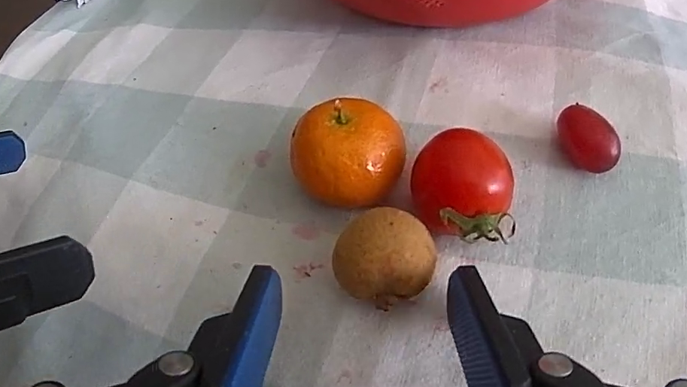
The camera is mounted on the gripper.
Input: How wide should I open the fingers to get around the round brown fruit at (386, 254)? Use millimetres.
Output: About 28 millimetres.
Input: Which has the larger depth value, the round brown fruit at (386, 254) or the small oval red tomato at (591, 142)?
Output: Probably the small oval red tomato.
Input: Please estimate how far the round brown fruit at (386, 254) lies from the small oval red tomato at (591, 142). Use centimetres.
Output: Best guess: 8.1 centimetres.
